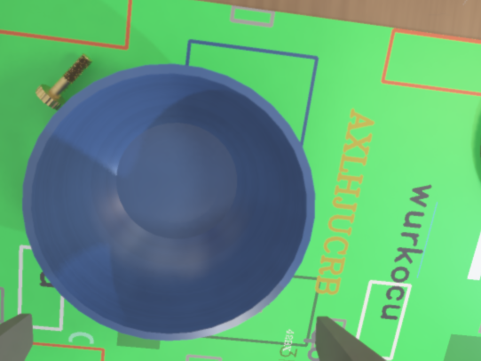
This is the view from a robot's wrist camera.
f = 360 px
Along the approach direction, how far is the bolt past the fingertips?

1.8 centimeters.

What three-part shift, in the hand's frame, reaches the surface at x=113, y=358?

Left: 3.4 centimeters; down: 4.0 centimeters; forward: 3.7 centimeters.

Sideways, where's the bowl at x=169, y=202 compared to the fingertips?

Left: 0.4 centimeters.

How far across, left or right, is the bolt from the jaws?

Left: 4.5 centimeters.

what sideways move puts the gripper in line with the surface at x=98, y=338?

Left: 4.1 centimeters.

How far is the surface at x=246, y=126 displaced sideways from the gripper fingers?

Right: 2.8 centimeters.

